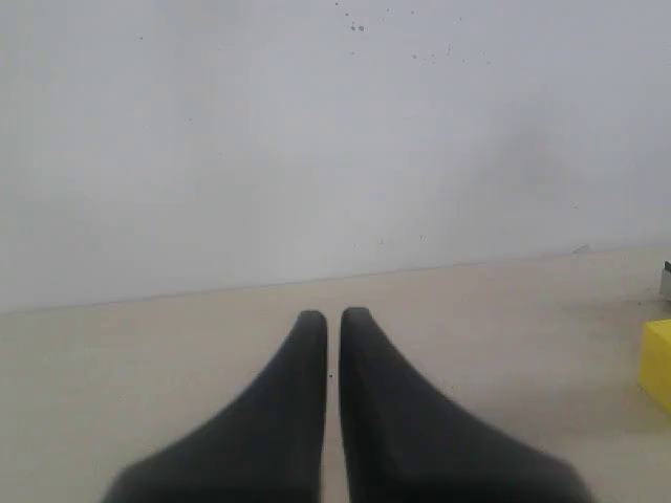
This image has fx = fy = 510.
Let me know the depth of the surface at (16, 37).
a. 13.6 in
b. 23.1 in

b

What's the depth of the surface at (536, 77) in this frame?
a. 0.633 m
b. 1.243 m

a

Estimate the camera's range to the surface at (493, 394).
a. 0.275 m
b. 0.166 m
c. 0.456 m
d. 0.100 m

c

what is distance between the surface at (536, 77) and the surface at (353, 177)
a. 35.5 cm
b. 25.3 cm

b

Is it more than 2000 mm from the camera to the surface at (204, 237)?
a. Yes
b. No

b

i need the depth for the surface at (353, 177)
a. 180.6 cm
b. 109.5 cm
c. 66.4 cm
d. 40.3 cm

c

